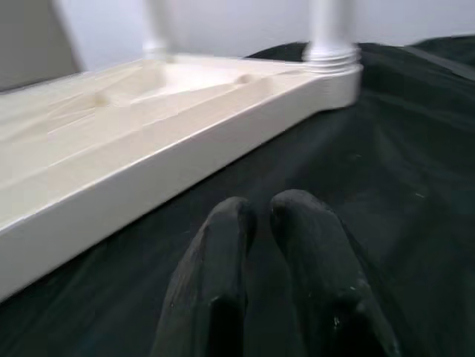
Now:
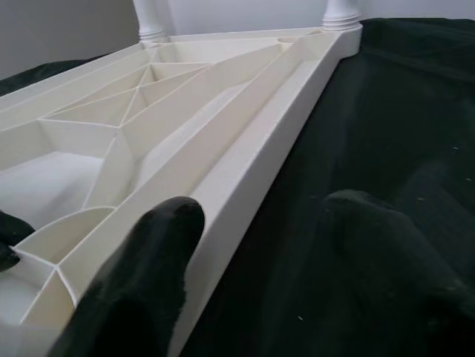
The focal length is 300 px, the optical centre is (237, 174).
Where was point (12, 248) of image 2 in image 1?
out of view
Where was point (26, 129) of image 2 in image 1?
out of view
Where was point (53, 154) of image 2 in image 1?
out of view
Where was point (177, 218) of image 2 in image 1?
on the gripper
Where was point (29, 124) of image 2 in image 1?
out of view
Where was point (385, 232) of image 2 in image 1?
on the gripper
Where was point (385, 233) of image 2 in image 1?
on the gripper
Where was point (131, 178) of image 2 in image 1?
out of view
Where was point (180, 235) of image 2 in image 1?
on the gripper
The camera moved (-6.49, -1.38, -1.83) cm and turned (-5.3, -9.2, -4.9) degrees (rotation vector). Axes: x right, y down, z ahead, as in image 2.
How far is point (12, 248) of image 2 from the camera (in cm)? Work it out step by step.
Match in image 1: out of view, so can't triangulate
Depth ~ 11.9 cm
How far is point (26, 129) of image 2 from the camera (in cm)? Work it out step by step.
Match in image 1: out of view, so can't triangulate
Depth ~ 24.2 cm
